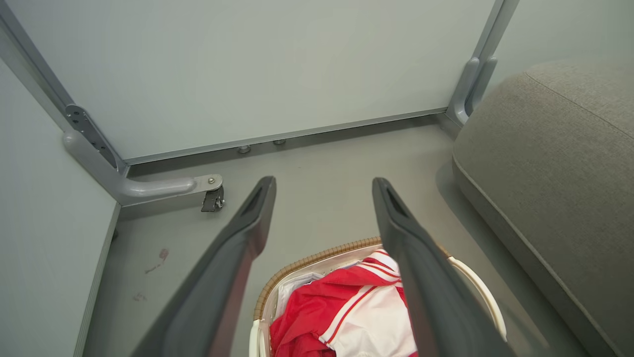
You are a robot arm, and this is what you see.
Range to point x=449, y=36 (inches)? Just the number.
23.4
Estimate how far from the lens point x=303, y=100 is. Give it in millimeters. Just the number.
605
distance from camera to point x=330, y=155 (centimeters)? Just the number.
71.7
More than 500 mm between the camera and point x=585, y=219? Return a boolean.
false
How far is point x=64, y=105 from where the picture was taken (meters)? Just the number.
0.437
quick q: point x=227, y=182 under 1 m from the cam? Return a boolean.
true
